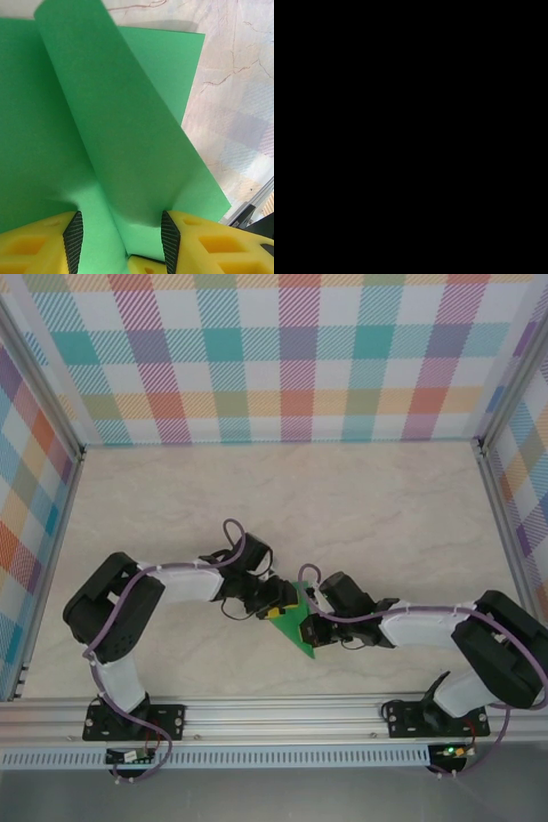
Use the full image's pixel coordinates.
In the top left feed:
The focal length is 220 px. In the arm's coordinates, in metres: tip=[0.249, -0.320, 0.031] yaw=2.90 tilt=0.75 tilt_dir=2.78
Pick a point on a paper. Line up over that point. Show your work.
Paper: pixel (128, 143)
Going straight down, the gripper lands at: (114, 216)
Offset right in the picture: about 0.002 m
Offset up in the picture: about 0.038 m
Picture right, in the arm's axes = (cos(yaw), sin(yaw)) = (cos(2.90), sin(2.90)) = (-0.971, 0.239)
Picture up, in the arm's axes = (-sin(yaw), cos(yaw)) = (-0.239, -0.971)
Move = offset right * picture right + offset up * picture up = 0.002 * (-0.971, 0.239) + 0.038 * (-0.239, -0.971) = (-0.011, -0.036) m
New position = tip + move = (0.249, -0.320) + (-0.011, -0.036) = (0.238, -0.356) m
Length of the move = sqrt((-0.011)^2 + (-0.036)^2) = 0.038 m
Lined up before the move (within 0.02 m)? 0.038 >= 0.02, so no
